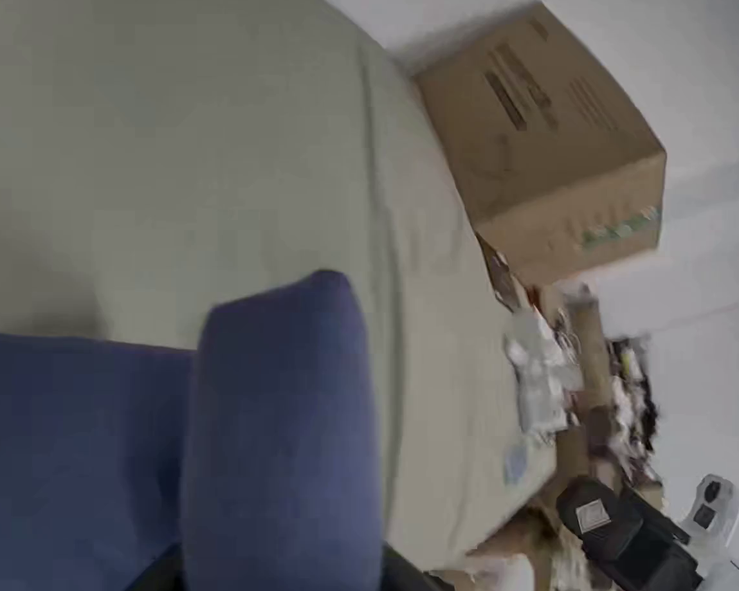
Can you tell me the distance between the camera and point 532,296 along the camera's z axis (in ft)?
3.960

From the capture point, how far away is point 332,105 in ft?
1.488

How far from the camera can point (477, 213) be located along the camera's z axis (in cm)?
81.6

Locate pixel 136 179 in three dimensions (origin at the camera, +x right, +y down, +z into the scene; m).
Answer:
(-0.138, -0.078, 0.190)

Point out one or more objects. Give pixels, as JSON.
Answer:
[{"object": "shirt", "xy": [62, 460]}]

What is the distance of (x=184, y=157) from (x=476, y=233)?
0.720 meters

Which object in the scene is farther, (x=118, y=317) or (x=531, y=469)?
(x=531, y=469)

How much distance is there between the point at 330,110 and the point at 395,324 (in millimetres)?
284

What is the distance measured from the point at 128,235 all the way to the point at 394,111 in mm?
626

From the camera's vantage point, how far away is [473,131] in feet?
2.855

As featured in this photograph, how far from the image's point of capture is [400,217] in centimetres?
48.6

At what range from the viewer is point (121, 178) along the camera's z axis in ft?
0.595

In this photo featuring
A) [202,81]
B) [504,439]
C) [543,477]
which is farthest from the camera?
[543,477]

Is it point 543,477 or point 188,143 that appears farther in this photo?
point 543,477

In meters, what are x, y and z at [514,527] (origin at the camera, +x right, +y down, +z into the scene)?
(0.511, 0.701, 0.973)

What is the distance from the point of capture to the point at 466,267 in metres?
0.673

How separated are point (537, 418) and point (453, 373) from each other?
1.322 ft

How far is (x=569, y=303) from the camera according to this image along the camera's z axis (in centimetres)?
166.0
